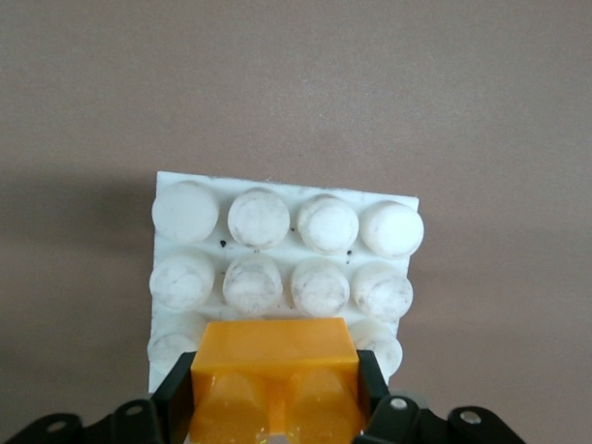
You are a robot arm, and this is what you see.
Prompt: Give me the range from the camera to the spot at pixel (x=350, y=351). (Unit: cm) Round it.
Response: From where the picture was taken, the spot at pixel (x=350, y=351) is about 14cm away.

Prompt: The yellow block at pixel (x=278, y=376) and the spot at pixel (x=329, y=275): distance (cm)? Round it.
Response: The straight-line distance between the yellow block at pixel (x=278, y=376) and the spot at pixel (x=329, y=275) is 6cm.

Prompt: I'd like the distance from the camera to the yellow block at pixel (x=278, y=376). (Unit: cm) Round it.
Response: The depth of the yellow block at pixel (x=278, y=376) is 13cm.

